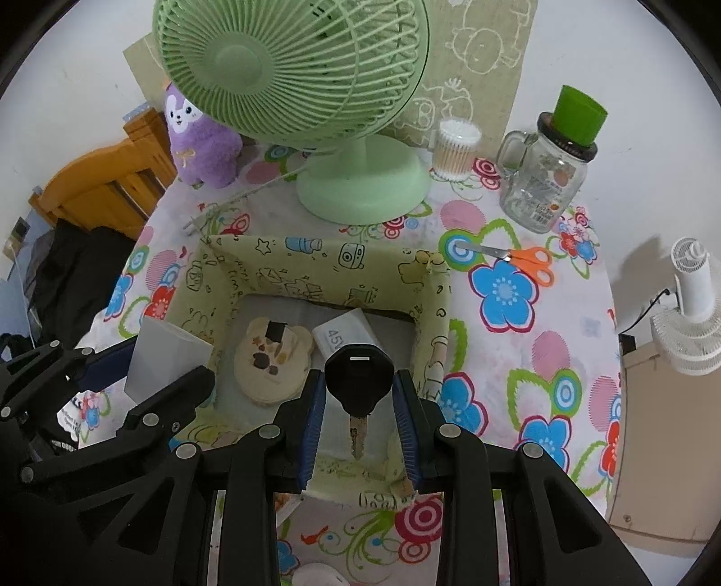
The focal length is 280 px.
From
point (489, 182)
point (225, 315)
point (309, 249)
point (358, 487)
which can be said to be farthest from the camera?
point (489, 182)

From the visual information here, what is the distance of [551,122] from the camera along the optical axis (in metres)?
0.179

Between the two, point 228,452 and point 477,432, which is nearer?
point 228,452

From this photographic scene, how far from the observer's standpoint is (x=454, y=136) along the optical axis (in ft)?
0.890

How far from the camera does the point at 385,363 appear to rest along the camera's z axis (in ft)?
0.393

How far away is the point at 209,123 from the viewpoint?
0.273m

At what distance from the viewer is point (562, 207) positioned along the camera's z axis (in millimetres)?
237

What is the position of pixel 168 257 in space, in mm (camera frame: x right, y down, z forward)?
(-268, -72, 320)

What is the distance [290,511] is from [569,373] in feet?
0.990

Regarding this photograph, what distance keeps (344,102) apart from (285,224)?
200 millimetres

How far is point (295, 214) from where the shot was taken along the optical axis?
1.065ft

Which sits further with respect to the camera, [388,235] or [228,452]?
[388,235]

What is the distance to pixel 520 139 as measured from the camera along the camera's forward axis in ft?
0.756

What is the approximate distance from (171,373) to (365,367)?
3.62 inches

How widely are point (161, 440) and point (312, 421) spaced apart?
6.0 cm

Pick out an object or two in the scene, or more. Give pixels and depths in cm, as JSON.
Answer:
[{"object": "black-headed metal key", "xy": [357, 377], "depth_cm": 11.9}, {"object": "bear pouch", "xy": [272, 359], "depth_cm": 23.5}, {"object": "floral tablecloth", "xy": [509, 359], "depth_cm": 23.9}]

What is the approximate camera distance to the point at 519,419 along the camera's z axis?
0.216m

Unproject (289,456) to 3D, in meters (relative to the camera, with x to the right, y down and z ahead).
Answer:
(-0.020, 0.043, 0.071)
